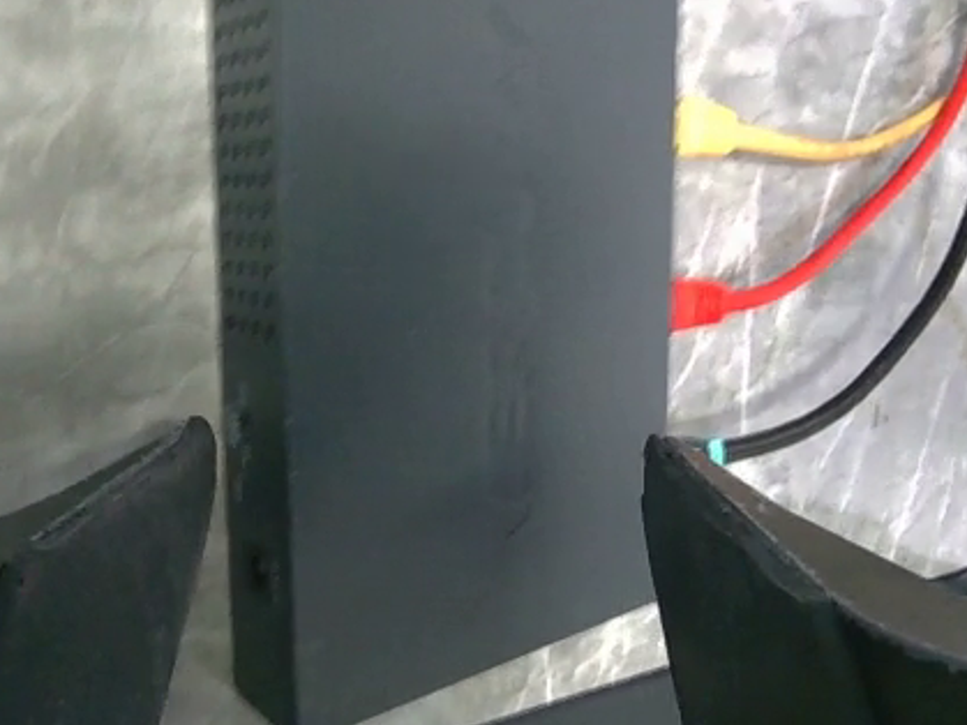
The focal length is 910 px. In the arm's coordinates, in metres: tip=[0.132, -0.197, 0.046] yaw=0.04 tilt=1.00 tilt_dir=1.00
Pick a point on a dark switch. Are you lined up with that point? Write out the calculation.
Dark switch: at (441, 245)
Going straight down, the gripper lands at: (378, 436)
Offset right in the picture ≈ 0.013 m
Offset up in the picture ≈ 0.033 m
Picture right, in the arm's axes = (cos(yaw), sin(yaw)) = (cos(0.04), sin(0.04)) = (0.999, 0.040)
Picture up, in the arm's axes = (-sin(yaw), cos(yaw)) = (-0.040, 0.999)
Move = offset right × picture right + offset up × picture up = 0.013 × (0.999, 0.040) + 0.033 × (-0.040, 0.999) = (0.012, 0.033) m
New position = tip + move = (0.132, -0.197) + (0.012, 0.033) = (0.144, -0.164) m
Length of the move = √(0.012² + 0.033²) = 0.035 m
Lined up (within 0.02 m)? 0.035 ≥ 0.02, so no
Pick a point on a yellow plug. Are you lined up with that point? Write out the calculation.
Yellow plug: at (707, 130)
Going straight down, the gripper lands at: (378, 436)
Offset right in the picture ≈ 0.105 m
Offset up in the picture ≈ 0.062 m
Picture right, in the arm's axes = (cos(yaw), sin(yaw)) = (cos(0.04), sin(0.04)) = (0.999, 0.040)
Picture up, in the arm's axes = (-sin(yaw), cos(yaw)) = (-0.040, 0.999)
Move = offset right × picture right + offset up × picture up = 0.105 × (0.999, 0.040) + 0.062 × (-0.040, 0.999) = (0.102, 0.066) m
New position = tip + move = (0.132, -0.197) + (0.102, 0.066) = (0.234, -0.131) m
Length of the move = √(0.102² + 0.066²) = 0.121 m
Lined up (within 0.02 m)? 0.121 ≥ 0.02, so no
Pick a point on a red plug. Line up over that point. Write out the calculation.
Red plug: at (693, 301)
Going straight down, the gripper lands at: (378, 436)
Offset right in the picture ≈ 0.101 m
Offset up in the picture ≈ 0.020 m
Picture right, in the arm's axes = (cos(yaw), sin(yaw)) = (cos(0.04), sin(0.04)) = (0.999, 0.040)
Picture up, in the arm's axes = (-sin(yaw), cos(yaw)) = (-0.040, 0.999)
Move = offset right × picture right + offset up × picture up = 0.101 × (0.999, 0.040) + 0.020 × (-0.040, 0.999) = (0.100, 0.024) m
New position = tip + move = (0.132, -0.197) + (0.100, 0.024) = (0.232, -0.173) m
Length of the move = √(0.100² + 0.024²) = 0.103 m
Lined up before moving (within 0.02 m)? 0.103 ≥ 0.02, so no
